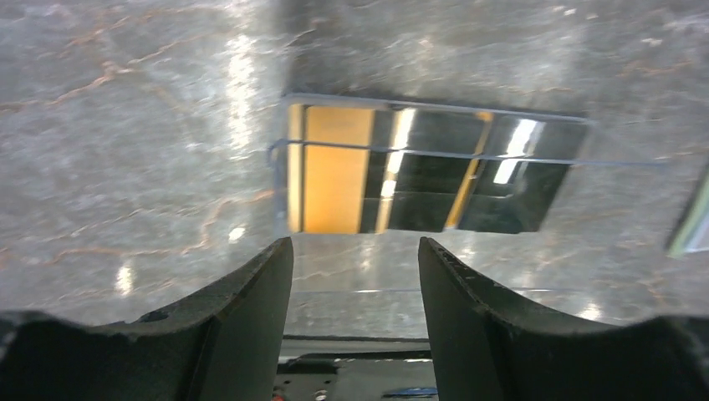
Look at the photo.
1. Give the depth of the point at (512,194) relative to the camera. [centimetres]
25.9 centimetres
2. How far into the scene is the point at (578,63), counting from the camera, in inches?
8.2 inches
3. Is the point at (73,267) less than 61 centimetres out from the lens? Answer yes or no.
yes
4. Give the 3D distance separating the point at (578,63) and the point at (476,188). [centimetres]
9.5 centimetres
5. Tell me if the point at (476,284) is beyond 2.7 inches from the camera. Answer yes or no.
yes
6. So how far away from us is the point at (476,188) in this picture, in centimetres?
25.2 centimetres
